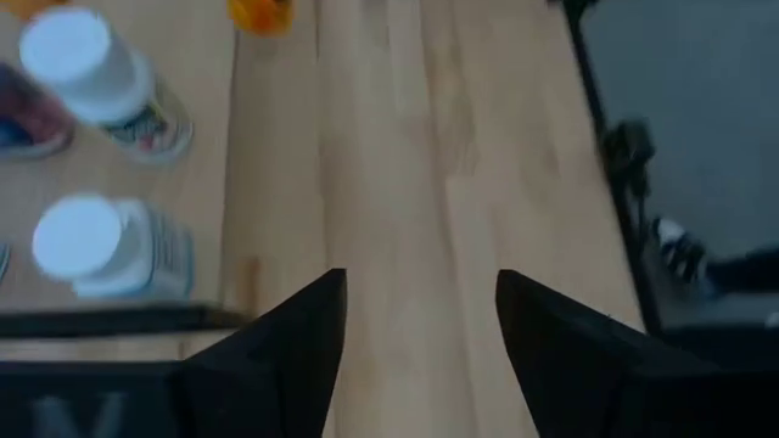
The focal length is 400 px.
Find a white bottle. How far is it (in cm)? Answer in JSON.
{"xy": [110, 247], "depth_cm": 17.9}
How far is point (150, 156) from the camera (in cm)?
26.8
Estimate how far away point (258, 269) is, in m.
0.407
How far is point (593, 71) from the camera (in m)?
0.509
